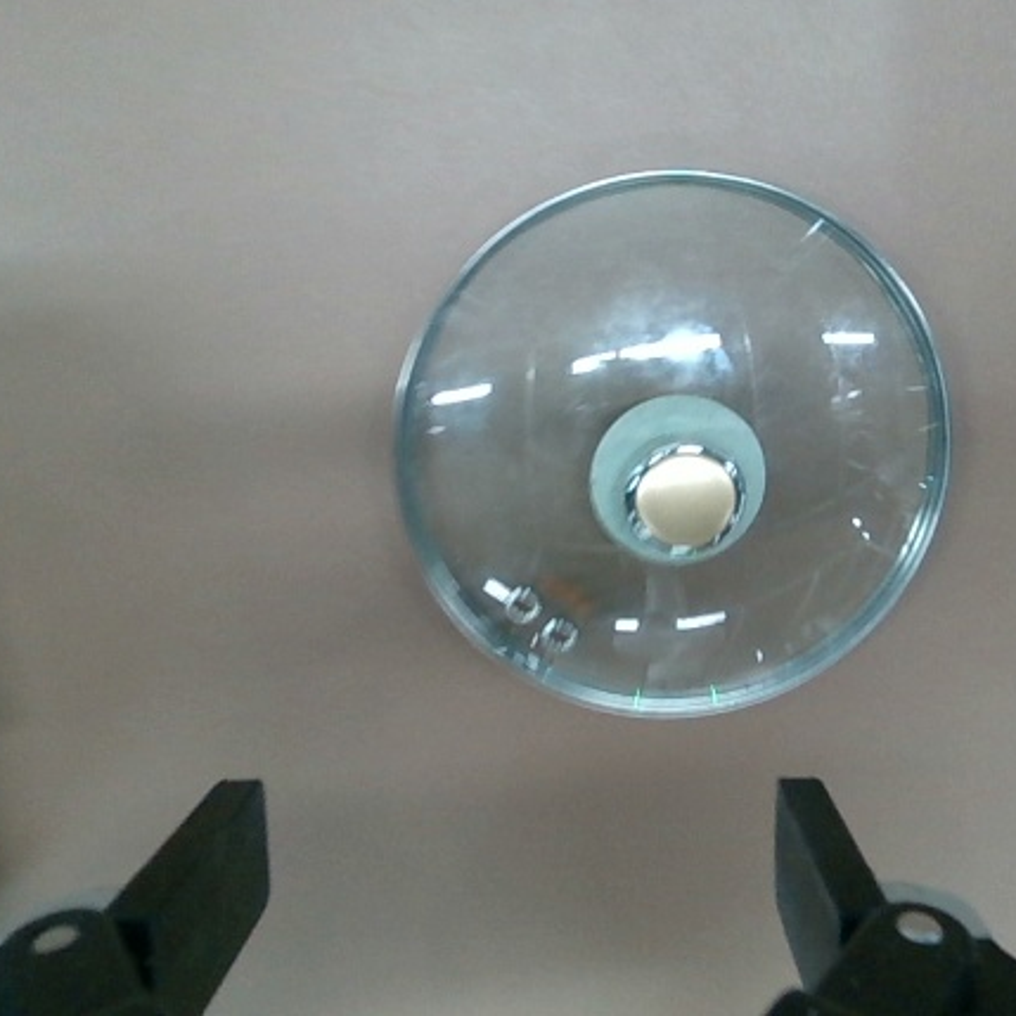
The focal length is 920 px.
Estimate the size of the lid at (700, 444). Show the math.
Actual span ~ 24.0 cm
Endpoints: (396, 444), (948, 444)
Apparent span = 948 - 396 = 552 px
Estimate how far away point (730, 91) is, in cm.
36.8
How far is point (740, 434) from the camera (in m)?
0.367
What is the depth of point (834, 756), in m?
0.436
